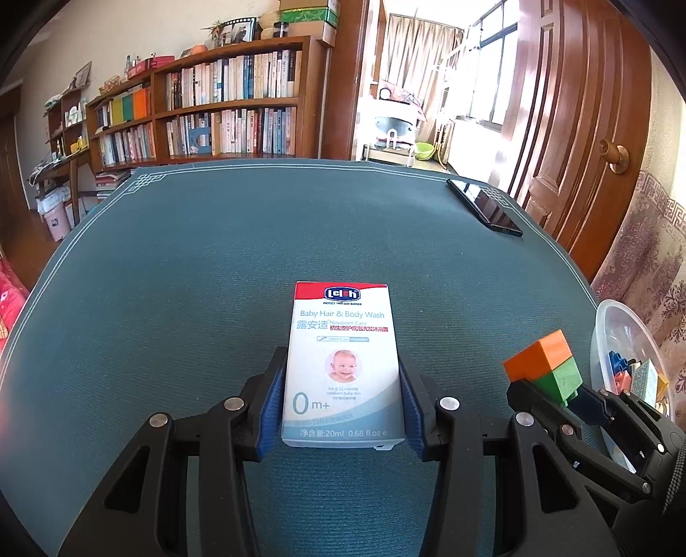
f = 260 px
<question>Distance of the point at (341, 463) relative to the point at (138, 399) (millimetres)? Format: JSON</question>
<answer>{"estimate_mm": 131}</answer>
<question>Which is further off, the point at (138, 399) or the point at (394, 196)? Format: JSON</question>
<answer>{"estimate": "point at (394, 196)"}</answer>
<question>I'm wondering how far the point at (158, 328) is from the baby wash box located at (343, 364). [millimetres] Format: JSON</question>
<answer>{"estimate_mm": 148}</answer>
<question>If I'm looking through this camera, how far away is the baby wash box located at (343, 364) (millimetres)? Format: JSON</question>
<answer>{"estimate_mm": 101}</answer>
